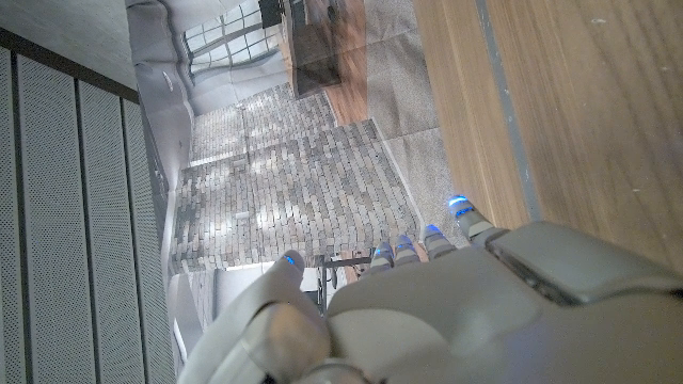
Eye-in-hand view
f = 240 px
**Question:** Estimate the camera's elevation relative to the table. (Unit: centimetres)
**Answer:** The camera is at 11.7 cm.

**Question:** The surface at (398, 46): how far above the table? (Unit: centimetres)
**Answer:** Its height is 4.5 cm.

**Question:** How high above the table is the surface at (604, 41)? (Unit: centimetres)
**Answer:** It's 0.0 cm up.

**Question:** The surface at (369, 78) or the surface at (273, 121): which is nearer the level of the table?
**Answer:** The surface at (369, 78) is lower.

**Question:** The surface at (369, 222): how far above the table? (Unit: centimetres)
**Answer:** It's 18.5 cm up.

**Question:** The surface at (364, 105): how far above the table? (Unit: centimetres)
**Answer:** Its height is 14.6 cm.

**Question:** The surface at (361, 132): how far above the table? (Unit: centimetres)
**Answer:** Its height is 16.4 cm.

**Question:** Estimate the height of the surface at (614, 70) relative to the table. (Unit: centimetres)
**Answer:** Its height is 0.0 cm.

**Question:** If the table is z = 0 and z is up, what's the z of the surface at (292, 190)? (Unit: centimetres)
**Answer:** It's 36.3 cm up.

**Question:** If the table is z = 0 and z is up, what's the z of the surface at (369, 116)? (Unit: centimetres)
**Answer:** Its height is 13.9 cm.

